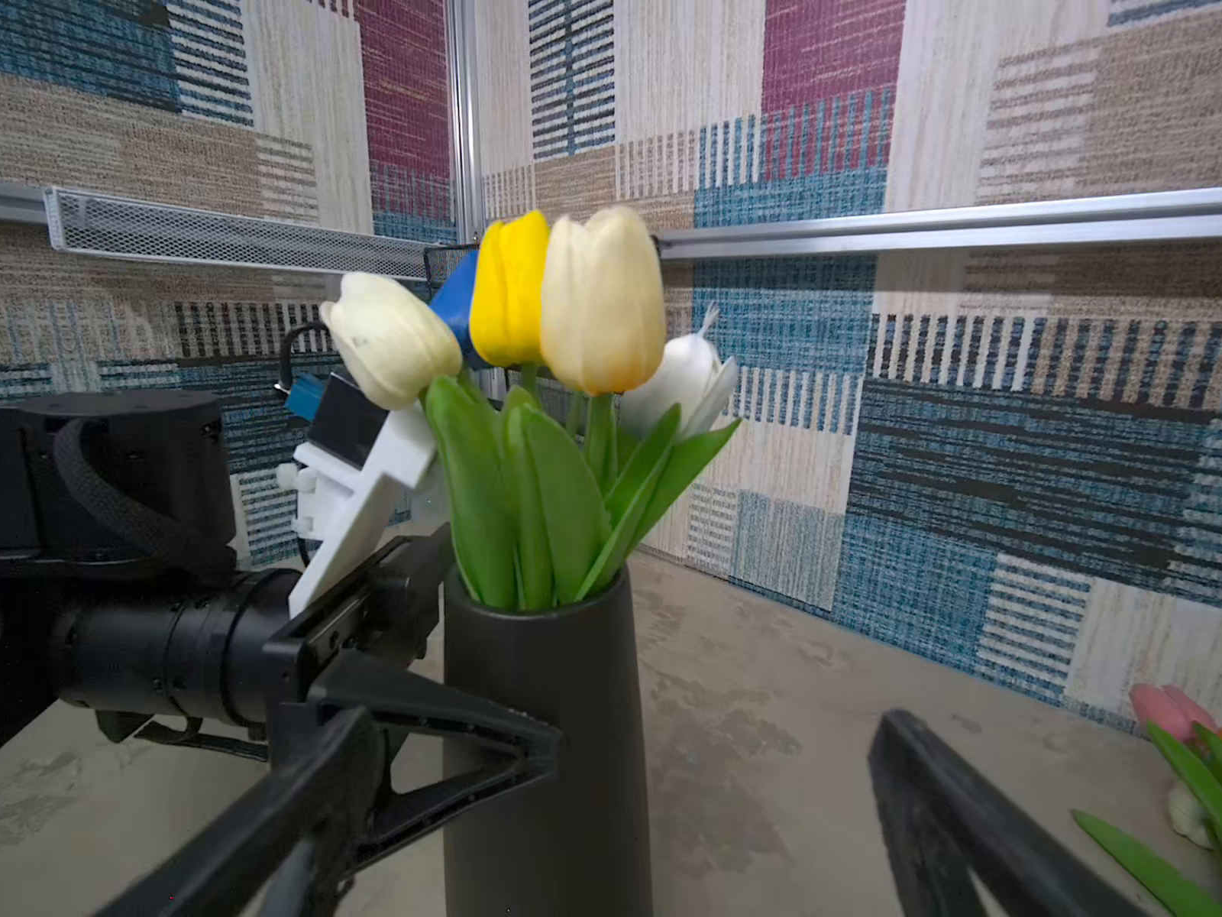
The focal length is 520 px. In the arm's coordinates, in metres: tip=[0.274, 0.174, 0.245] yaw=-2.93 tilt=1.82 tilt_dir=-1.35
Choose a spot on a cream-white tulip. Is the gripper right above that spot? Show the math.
Cream-white tulip: at (691, 380)
Where the gripper would land: below the image
Error right in the image ~ 0.022 m
Error up in the image ~ 0.098 m
Image right, in the arm's axes = (cos(yaw), sin(yaw)) = (cos(-2.93), sin(-2.93)) = (-0.978, -0.210)
Image up, in the arm's axes = (-sin(yaw), cos(yaw)) = (0.210, -0.978)
Move = error right * image right + error up * image up = 0.022 * (-0.978, -0.210) + 0.098 * (0.210, -0.978) = (-0.001, -0.100) m
Goal = tip + move = (0.274, 0.174) + (-0.001, -0.100) = (0.273, 0.074) m
Distance to move = sqrt((-0.001)**2 + (-0.100)**2) = 0.100 m
Lined up (within 0.02 m)? 0.100 >= 0.02, so no
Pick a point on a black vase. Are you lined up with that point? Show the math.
Black vase: at (549, 851)
Where the gripper would land: below the image
Error right in the image ~ -0.023 m
Error up in the image ~ 0.068 m
Image right, in the arm's axes = (cos(yaw), sin(yaw)) = (cos(-2.93), sin(-2.93)) = (-0.978, -0.210)
Image up, in the arm's axes = (-sin(yaw), cos(yaw)) = (0.210, -0.978)
Move = error right * image right + error up * image up = -0.023 * (-0.978, -0.210) + 0.068 * (0.210, -0.978) = (0.037, -0.062) m
Goal = tip + move = (0.274, 0.174) + (0.037, -0.062) = (0.311, 0.112) m
Distance to move = sqrt(0.037**2 + (-0.062)**2) = 0.072 m
Lined up (within 0.02 m)? 0.072 >= 0.02, so no
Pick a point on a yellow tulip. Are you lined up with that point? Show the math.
Yellow tulip: at (513, 246)
Where the gripper would land: below the image
Error right in the image ~ -0.036 m
Error up in the image ~ 0.082 m
Image right, in the arm's axes = (cos(yaw), sin(yaw)) = (cos(-2.93), sin(-2.93)) = (-0.978, -0.210)
Image up, in the arm's axes = (-sin(yaw), cos(yaw)) = (0.210, -0.978)
Move = error right * image right + error up * image up = -0.036 * (-0.978, -0.210) + 0.082 * (0.210, -0.978) = (0.052, -0.073) m
Goal = tip + move = (0.274, 0.174) + (0.052, -0.073) = (0.326, 0.101) m
Distance to move = sqrt(0.052**2 + (-0.073)**2) = 0.090 m
Lined up (within 0.02 m)? 0.090 >= 0.02, so no
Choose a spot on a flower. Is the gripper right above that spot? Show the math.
Flower: at (605, 284)
Where the gripper would land: below the image
Error right in the image ~ -0.007 m
Error up in the image ~ 0.050 m
Image right, in the arm's axes = (cos(yaw), sin(yaw)) = (cos(-2.93), sin(-2.93)) = (-0.978, -0.210)
Image up, in the arm's axes = (-sin(yaw), cos(yaw)) = (0.210, -0.978)
Move = error right * image right + error up * image up = -0.007 * (-0.978, -0.210) + 0.050 * (0.210, -0.978) = (0.017, -0.047) m
Goal = tip + move = (0.274, 0.174) + (0.017, -0.047) = (0.291, 0.127) m
Distance to move = sqrt(0.017**2 + (-0.047)**2) = 0.050 m
Lined up (within 0.02 m)? 0.050 >= 0.02, so no
